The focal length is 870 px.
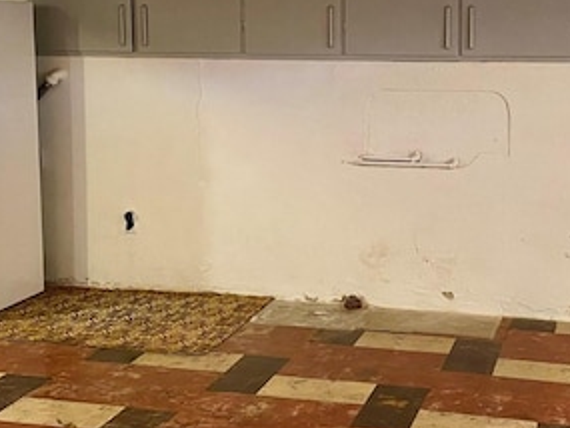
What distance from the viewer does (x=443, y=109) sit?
15.8ft

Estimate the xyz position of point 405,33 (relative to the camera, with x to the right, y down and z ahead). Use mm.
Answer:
(671, -1015, 4786)

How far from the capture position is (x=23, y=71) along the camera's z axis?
5.26 meters

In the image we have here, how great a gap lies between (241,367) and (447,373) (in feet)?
3.26

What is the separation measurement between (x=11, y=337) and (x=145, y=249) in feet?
3.29

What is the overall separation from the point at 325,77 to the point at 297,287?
4.16 ft

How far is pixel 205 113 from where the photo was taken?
17.3 ft

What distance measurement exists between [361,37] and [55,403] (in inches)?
96.5

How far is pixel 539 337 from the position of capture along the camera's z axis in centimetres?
455

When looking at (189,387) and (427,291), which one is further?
(427,291)

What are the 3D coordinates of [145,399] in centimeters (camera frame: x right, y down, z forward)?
(-60, 80, 403)

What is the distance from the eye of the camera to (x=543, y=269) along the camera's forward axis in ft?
15.6

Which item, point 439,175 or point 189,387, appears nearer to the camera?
point 189,387

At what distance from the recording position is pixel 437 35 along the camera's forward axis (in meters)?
4.72

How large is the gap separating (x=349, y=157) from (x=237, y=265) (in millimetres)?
980

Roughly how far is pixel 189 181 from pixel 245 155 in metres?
0.40

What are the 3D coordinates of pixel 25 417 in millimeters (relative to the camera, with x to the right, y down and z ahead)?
(-1076, 841, 3921)

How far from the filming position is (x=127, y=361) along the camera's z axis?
4480 mm

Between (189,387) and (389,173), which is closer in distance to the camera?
(189,387)

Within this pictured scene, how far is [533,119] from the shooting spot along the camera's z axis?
463 cm

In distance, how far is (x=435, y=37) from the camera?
4.73m
